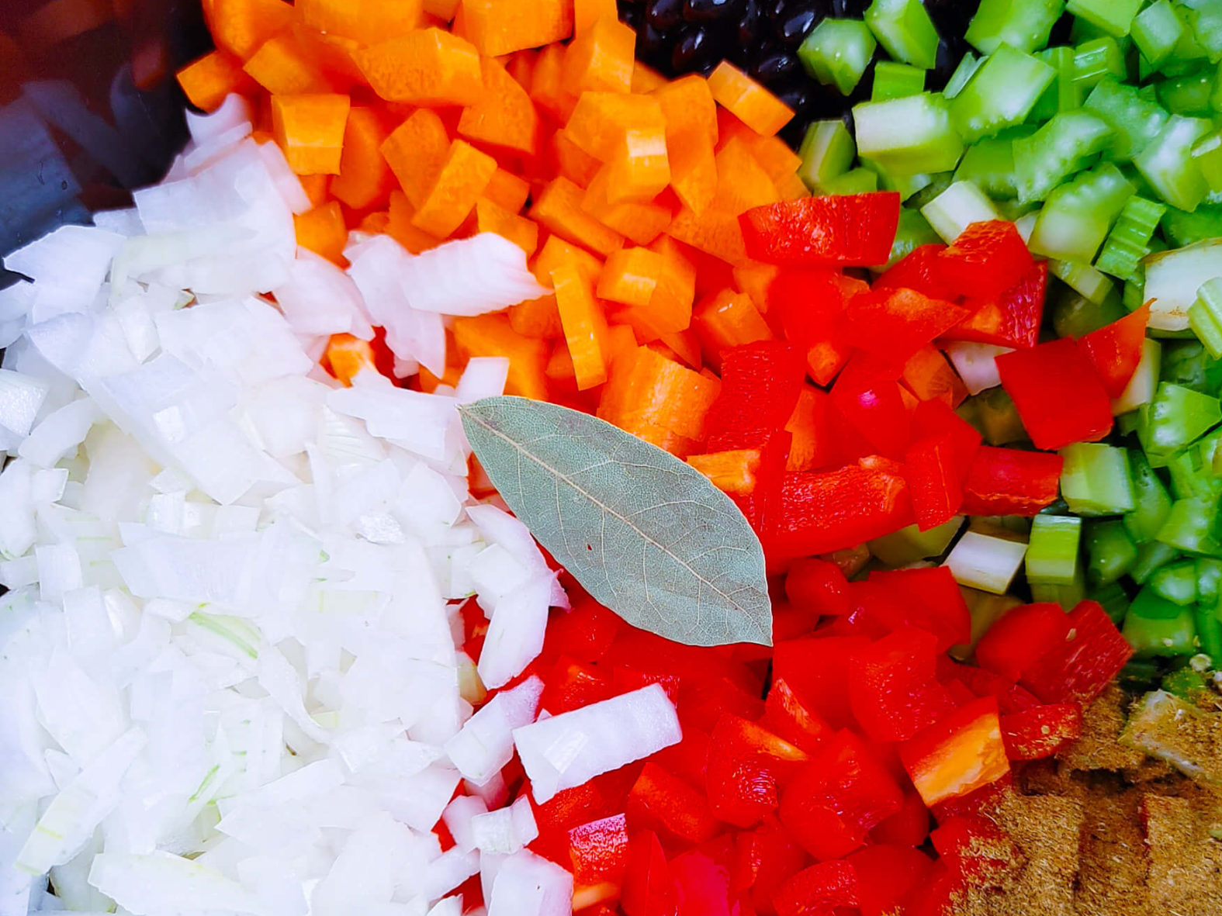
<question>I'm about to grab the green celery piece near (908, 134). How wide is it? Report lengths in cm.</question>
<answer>Just about 1.5 cm.</answer>
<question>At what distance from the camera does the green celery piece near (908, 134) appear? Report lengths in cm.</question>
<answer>27.9 cm from the camera.</answer>
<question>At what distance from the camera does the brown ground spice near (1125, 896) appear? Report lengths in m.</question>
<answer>That's 0.261 m.</answer>
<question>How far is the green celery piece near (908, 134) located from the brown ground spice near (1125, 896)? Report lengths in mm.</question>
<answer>Roughly 133 mm.</answer>
